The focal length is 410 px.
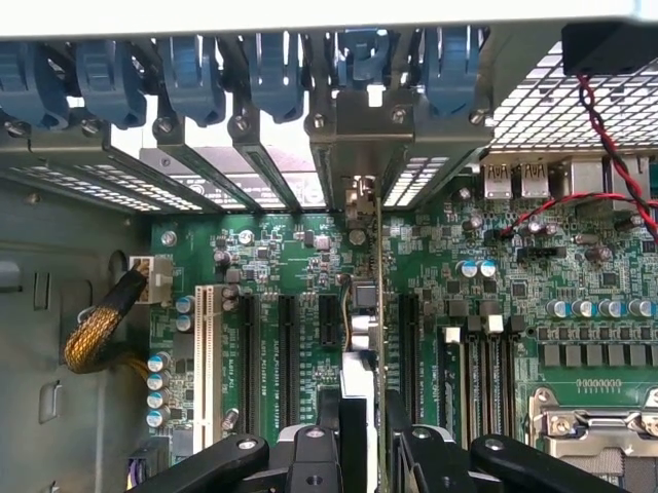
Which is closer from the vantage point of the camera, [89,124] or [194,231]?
[89,124]

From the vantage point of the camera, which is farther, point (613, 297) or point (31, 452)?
point (613, 297)

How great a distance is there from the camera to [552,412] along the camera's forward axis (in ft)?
0.65

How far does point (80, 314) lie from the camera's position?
16.9 cm

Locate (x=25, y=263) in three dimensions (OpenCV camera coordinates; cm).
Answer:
(-10.7, 0.4, 14.2)

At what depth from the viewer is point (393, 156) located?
118 mm

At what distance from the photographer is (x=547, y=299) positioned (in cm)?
20.6

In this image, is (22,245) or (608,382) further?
(608,382)

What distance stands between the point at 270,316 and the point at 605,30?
0.18 meters

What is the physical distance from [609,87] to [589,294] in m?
0.12

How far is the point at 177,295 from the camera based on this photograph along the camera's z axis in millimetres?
214

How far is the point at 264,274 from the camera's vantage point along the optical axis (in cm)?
21.3

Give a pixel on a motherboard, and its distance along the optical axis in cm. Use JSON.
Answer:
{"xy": [576, 308], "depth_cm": 20.2}

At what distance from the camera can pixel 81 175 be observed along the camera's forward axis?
132mm

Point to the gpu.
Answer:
[366,308]

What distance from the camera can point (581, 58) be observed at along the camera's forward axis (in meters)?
0.08

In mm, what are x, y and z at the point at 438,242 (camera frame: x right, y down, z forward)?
(58, -4, 211)

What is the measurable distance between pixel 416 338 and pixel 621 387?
0.346 ft

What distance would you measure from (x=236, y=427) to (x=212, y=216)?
11.1 centimetres
